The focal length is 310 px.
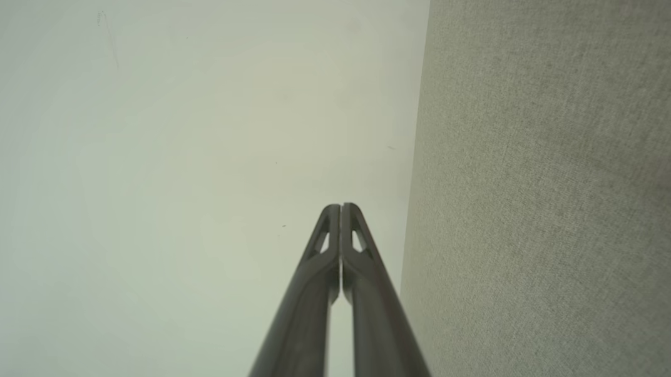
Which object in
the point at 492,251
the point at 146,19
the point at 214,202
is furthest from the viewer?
the point at 214,202

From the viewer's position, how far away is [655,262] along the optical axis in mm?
116

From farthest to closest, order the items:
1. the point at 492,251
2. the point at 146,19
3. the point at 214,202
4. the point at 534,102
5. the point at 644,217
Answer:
the point at 214,202
the point at 146,19
the point at 492,251
the point at 534,102
the point at 644,217

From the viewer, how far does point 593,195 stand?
145 millimetres

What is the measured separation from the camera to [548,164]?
17.4cm

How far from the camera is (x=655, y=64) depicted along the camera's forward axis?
0.115 meters

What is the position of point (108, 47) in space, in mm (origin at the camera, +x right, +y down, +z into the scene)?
(-319, -199, 448)

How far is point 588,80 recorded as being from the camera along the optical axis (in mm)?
147

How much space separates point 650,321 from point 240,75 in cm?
50.2

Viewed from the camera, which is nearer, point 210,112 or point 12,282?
point 210,112

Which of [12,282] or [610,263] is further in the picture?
[12,282]

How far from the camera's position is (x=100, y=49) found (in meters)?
0.449

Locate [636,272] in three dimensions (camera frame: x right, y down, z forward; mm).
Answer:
(135, 37, 123)

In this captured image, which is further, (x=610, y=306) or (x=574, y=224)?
(x=574, y=224)

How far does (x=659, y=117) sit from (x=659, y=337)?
93 mm

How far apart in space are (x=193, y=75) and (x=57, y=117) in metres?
0.217

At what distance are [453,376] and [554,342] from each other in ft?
0.588

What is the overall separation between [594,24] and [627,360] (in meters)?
0.163

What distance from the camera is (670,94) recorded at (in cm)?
11.0

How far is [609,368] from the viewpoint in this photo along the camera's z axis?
135 millimetres

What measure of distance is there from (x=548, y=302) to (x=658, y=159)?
102mm

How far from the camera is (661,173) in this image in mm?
113

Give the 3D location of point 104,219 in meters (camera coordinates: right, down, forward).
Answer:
(-0.383, 0.052, 0.518)
